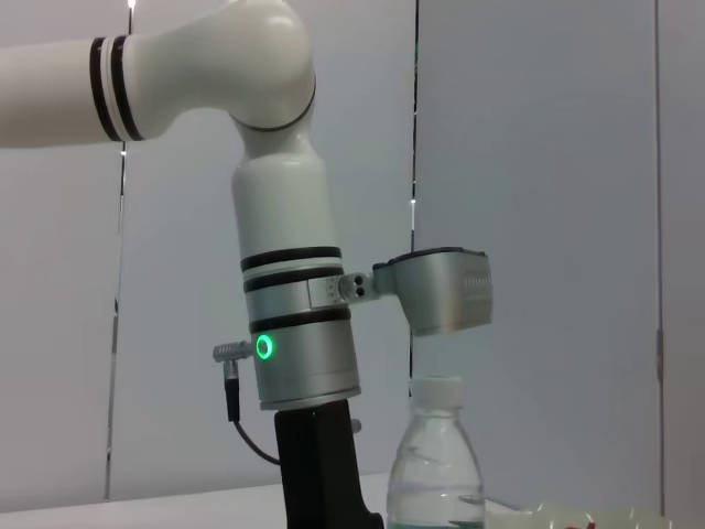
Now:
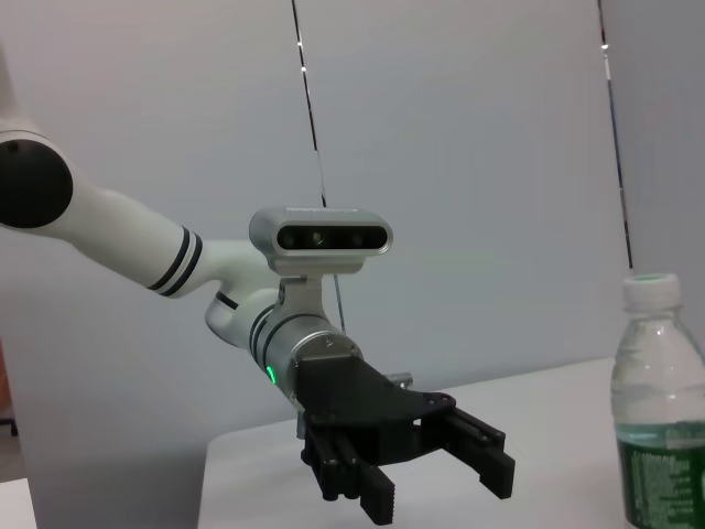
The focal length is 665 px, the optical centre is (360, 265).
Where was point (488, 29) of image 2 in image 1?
[314, 141]
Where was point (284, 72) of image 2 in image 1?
hidden
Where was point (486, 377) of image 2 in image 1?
[257, 483]
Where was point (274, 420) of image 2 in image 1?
[3, 510]
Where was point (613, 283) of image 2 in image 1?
[392, 400]
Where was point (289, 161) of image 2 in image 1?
[87, 220]
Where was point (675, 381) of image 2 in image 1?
[449, 480]
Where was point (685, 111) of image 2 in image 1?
[472, 251]
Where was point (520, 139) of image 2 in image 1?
hidden
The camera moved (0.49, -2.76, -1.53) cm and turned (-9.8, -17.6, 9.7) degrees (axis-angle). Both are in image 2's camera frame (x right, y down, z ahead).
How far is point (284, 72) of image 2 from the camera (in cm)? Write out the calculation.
Same point in image 1: hidden, so can't triangulate
Depth by eye ≈ 84.7 cm
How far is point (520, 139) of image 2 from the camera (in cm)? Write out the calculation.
Same point in image 1: hidden, so can't triangulate
Depth by eye ≈ 89.4 cm
